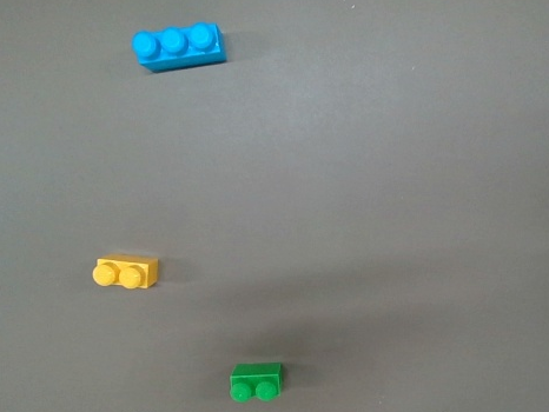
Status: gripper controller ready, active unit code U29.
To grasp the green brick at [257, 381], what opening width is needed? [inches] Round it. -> 2
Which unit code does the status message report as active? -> The active unit code is U29.
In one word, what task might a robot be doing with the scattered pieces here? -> Sorting
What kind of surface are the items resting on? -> They are resting on a plain, flat grey surface.
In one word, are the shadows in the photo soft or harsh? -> Soft
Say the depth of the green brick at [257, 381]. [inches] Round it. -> 23
